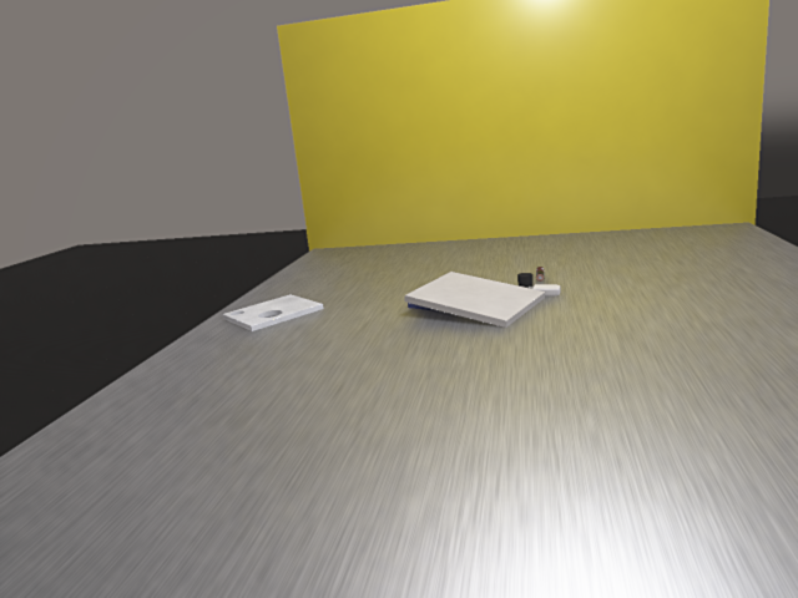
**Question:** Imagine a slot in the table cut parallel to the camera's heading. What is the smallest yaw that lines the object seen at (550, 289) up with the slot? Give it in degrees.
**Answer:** 69°

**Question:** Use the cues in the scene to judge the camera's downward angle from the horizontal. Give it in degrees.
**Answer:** 16°

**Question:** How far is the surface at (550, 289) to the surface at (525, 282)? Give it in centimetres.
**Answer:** 6cm

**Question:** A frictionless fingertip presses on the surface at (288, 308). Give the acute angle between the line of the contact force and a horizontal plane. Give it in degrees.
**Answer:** 89°

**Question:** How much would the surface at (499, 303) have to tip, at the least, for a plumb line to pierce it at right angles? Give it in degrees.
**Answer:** 8°

